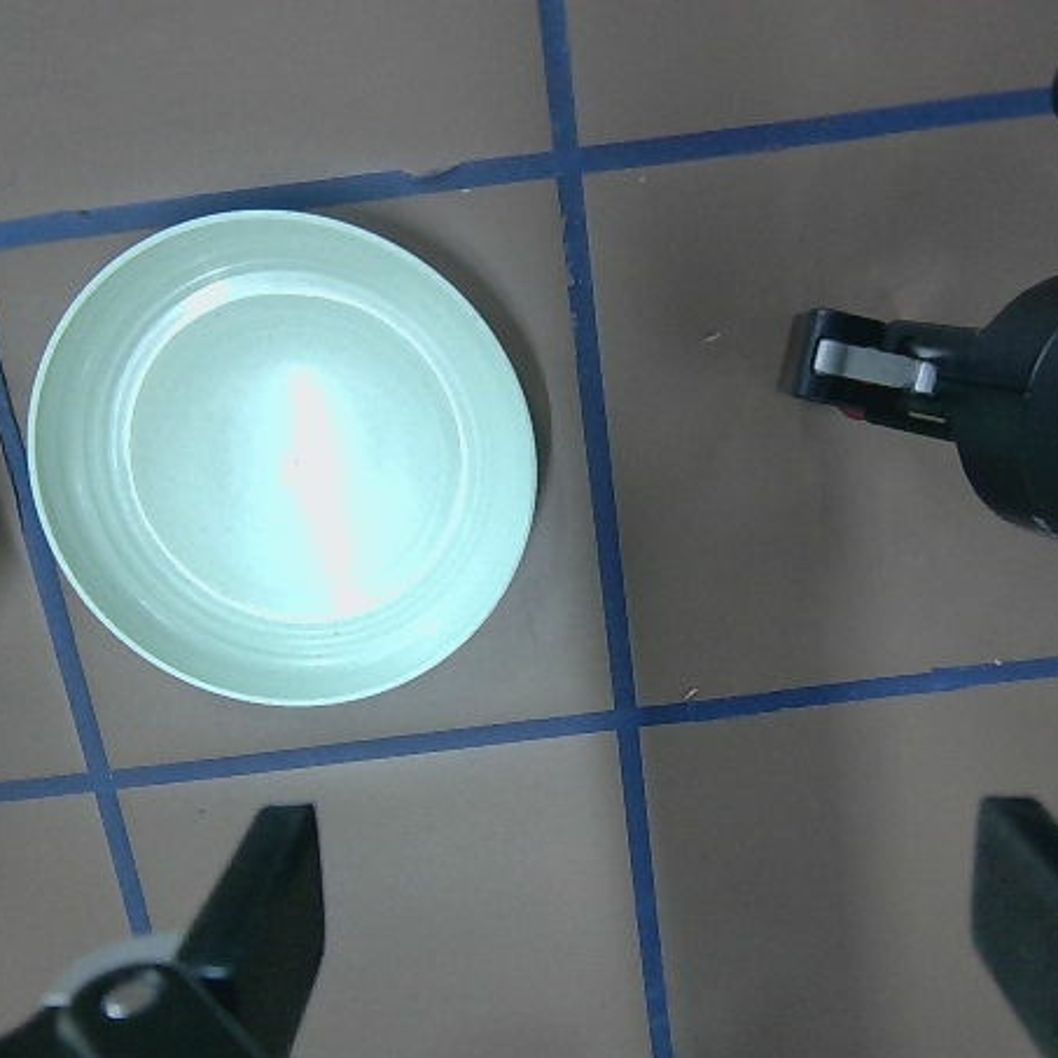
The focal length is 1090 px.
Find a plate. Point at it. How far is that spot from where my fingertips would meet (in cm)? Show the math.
Where the fingertips would meet: at (645, 822), depth ≈ 15.9 cm
Plate: at (286, 468), depth ≈ 44.7 cm
Forward = object depth − fingertip depth = 44.7 − 15.9 = 28.8 cm
Right of the fingertips ≈ -12.6 cm
Down from the fingertips ≈ -7.5 cm
Total distance = √(forward² + right² + down²) = √(28.8² + (-12.6)² + (-7.5)²) = 32.3 cm
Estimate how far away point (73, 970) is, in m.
0.523
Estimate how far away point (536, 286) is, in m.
0.433
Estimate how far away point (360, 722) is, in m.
0.488
